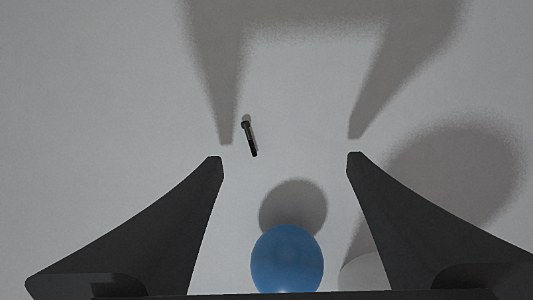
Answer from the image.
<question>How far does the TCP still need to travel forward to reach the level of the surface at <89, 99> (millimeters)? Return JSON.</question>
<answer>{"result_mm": 15}</answer>
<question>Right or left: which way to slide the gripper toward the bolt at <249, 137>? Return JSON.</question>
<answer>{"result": "left"}</answer>
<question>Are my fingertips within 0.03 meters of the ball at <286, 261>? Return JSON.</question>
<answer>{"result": false}</answer>
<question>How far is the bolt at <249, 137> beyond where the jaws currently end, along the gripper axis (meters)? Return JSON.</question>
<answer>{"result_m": 0.01}</answer>
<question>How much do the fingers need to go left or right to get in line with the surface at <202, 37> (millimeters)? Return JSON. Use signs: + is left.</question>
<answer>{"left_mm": 38}</answer>
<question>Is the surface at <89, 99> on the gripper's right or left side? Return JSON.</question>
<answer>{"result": "left"}</answer>
